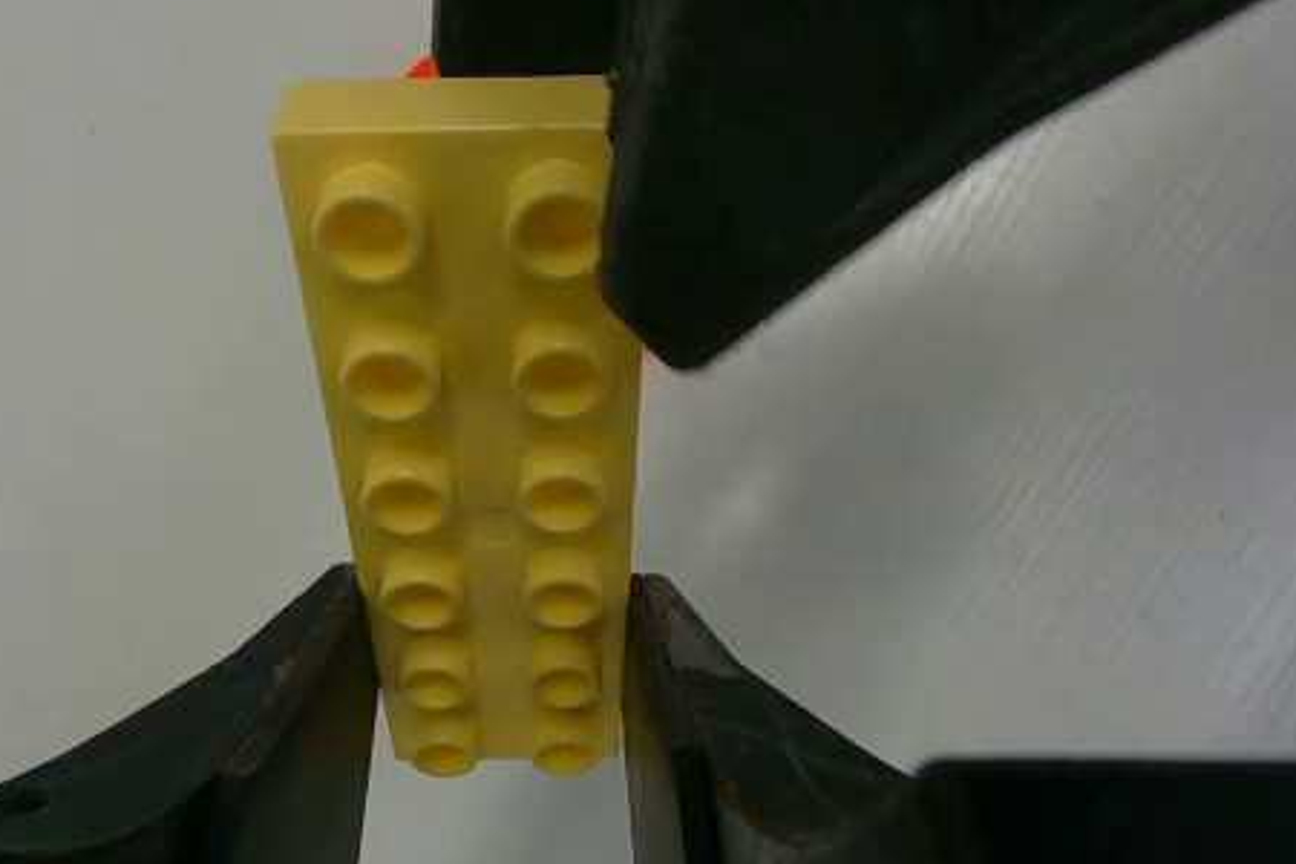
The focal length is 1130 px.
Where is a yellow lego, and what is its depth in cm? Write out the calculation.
Location: (479, 370)
Edges: (331, 443), (636, 403)
Size in pixels = sqrt((636 - 331)^2 + (443 - 403)^2) = 308 px
Physical size: about 3.1 cm
Distance = focal length * physical size / size in pixels = 1130 * 3.1 / 308 = 11.4 cm
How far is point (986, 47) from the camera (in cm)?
7.2
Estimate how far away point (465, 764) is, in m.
0.15
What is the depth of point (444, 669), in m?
0.14
